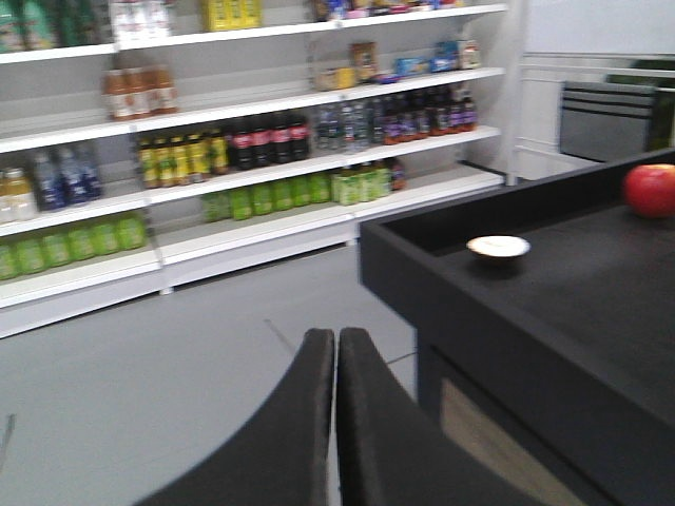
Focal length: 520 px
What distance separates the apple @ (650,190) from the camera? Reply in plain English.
2.7ft.
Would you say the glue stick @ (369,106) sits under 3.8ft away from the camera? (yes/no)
No glue stick in view, so I can't say.
